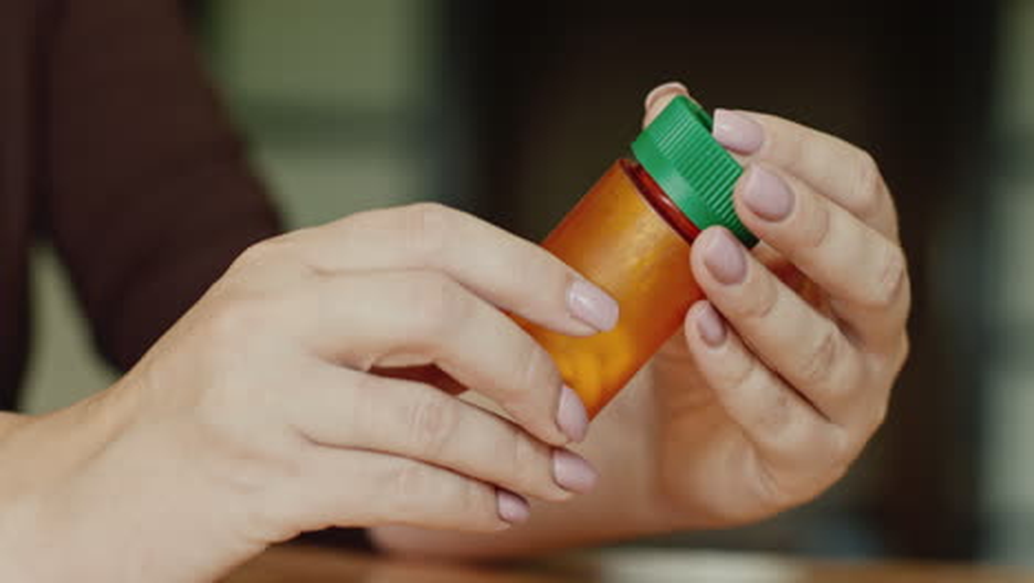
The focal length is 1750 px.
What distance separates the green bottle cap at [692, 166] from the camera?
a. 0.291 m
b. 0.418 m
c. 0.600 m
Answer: b
